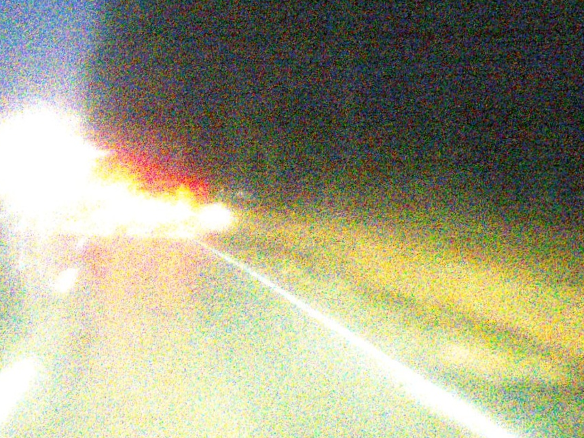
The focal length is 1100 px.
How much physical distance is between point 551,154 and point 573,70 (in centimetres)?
195

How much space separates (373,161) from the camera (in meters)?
37.3

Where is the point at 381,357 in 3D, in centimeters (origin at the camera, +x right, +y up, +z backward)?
(86, -129, -1090)

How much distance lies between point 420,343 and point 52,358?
12.6 ft

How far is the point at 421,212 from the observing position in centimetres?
2744

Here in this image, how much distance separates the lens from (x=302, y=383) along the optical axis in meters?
8.91

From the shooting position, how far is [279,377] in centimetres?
939

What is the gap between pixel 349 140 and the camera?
136ft

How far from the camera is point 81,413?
7656 mm

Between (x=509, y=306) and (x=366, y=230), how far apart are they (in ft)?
38.9

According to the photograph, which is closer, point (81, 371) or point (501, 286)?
point (81, 371)

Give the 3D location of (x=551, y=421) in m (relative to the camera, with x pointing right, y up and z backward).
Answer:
(1.75, -1.31, -7.77)

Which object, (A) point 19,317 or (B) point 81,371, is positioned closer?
(B) point 81,371

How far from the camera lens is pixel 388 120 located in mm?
38415

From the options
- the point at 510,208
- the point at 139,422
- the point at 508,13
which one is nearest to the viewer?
the point at 139,422

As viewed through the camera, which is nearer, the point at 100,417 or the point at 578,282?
the point at 100,417

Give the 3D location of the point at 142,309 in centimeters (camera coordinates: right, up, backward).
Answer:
(-190, -111, -1392)

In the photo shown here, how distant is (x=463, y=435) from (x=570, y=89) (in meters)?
14.7

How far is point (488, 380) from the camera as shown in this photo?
9.19 meters

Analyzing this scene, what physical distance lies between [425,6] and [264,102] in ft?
83.2

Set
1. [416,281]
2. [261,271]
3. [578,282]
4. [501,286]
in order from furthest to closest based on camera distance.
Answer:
[261,271], [416,281], [501,286], [578,282]

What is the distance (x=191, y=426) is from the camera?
732 cm

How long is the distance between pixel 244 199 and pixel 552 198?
881 inches
